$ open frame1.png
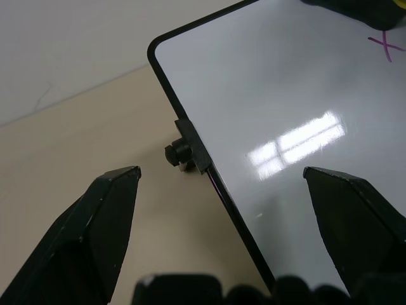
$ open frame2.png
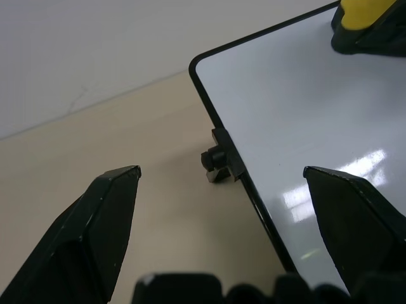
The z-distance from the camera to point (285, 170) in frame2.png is 0.146m.
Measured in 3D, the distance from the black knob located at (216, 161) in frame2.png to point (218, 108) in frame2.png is 0.038m.
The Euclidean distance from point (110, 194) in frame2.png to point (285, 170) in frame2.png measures 0.105m.
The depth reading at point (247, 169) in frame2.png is 0.149m.
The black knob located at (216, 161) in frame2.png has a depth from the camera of 0.150m.
